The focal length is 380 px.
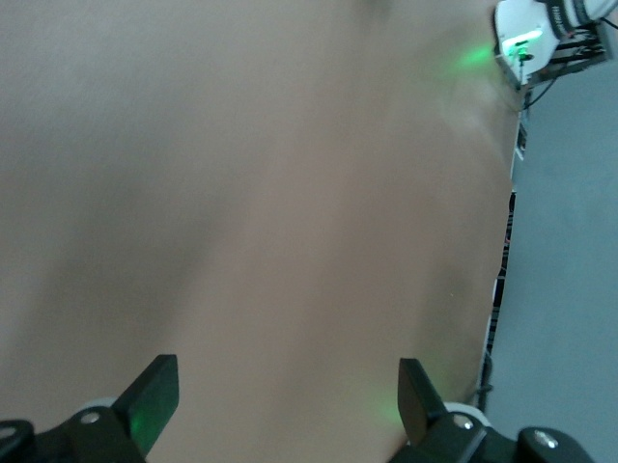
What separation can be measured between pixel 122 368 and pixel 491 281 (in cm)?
77.4

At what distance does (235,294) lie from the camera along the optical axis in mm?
409

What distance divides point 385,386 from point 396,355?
0.051 m

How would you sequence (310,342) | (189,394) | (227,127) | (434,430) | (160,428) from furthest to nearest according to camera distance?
(310,342) → (227,127) → (189,394) → (160,428) → (434,430)

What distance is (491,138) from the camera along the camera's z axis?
893mm

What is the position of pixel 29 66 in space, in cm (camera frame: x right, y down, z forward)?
(-22.7, -13.6, 29.8)

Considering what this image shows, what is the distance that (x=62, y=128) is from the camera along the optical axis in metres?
0.310

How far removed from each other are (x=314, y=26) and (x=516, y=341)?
0.823 meters

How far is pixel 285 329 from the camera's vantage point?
45.2 cm

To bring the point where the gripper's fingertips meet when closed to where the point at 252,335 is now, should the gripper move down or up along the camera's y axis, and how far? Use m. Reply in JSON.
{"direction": "down", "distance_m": 0.050}

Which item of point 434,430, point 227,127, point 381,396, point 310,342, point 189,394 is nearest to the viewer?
point 434,430

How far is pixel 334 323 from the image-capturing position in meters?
0.508

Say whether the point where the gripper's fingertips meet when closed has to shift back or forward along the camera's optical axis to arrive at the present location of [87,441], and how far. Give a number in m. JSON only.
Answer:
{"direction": "back", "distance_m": 0.073}

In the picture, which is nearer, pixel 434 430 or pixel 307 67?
pixel 434 430

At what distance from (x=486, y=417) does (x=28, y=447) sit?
0.958m

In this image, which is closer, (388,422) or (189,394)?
(189,394)

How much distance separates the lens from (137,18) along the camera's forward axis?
0.357m

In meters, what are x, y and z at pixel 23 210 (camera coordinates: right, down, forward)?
(-0.225, -0.020, 0.290)

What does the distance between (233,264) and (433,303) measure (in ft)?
1.358

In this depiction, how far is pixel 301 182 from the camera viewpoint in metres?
0.482

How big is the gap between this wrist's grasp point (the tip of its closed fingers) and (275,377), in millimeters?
295

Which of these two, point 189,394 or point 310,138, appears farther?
point 310,138

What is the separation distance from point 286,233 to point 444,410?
35.8cm

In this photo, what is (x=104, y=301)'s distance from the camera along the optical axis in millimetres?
324

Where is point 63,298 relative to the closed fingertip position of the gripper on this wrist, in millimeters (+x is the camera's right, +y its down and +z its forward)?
(-193, -11, 140)

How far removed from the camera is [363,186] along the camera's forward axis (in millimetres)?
563

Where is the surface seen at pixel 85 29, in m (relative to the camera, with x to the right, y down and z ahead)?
(-0.199, -0.182, 0.327)
